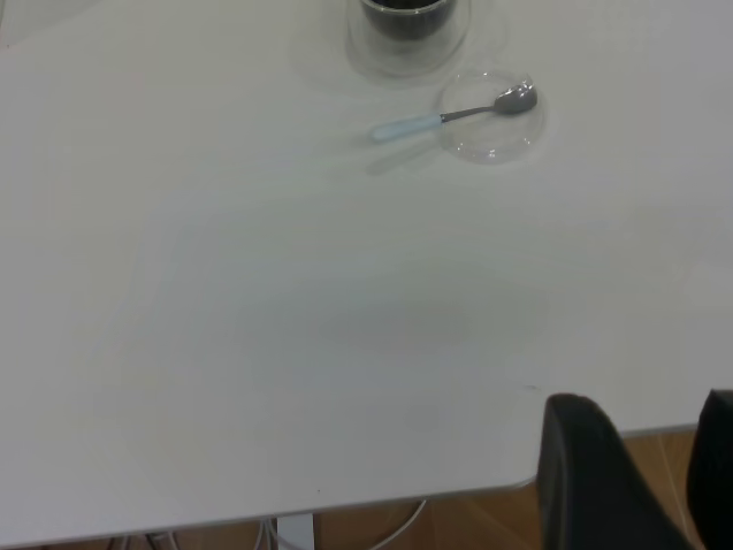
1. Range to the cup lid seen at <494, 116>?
About 560 millimeters
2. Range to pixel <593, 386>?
About 458 millimeters
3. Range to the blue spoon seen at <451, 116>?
About 563 millimeters
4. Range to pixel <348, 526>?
About 1251 millimeters
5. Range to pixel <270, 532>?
About 1234 millimeters
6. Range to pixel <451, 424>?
About 455 millimeters
